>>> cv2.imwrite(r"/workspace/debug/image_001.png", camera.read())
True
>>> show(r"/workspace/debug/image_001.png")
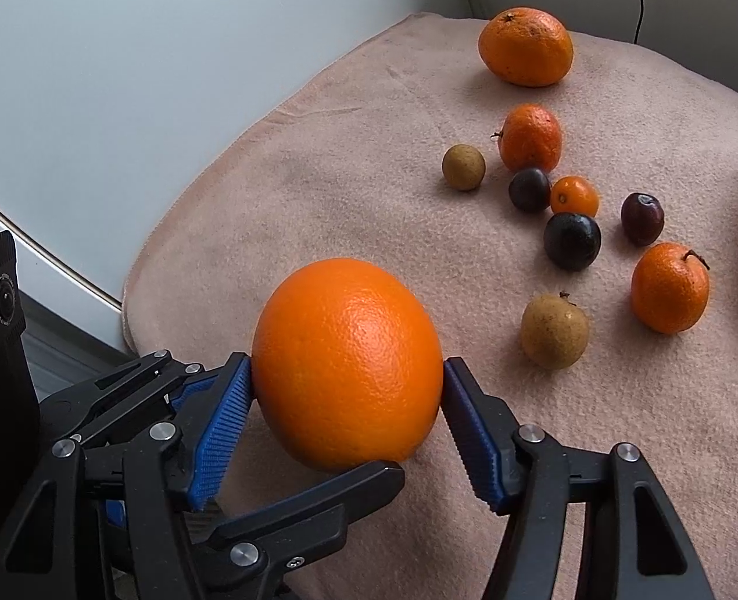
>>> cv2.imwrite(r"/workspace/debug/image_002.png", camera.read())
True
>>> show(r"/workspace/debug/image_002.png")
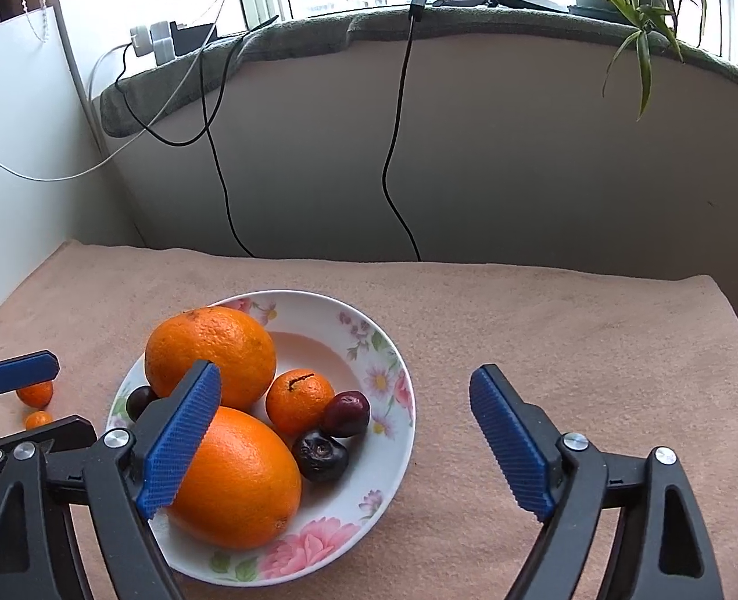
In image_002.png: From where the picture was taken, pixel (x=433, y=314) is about 24cm away.
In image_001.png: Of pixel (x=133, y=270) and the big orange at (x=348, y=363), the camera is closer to the big orange at (x=348, y=363).
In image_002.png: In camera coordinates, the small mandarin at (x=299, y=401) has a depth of 17cm.
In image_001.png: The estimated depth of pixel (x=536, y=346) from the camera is 12cm.
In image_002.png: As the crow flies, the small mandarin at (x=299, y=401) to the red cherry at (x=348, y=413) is 3cm.
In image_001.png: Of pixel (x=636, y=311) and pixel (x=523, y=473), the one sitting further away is pixel (x=636, y=311).
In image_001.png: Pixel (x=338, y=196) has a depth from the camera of 22cm.
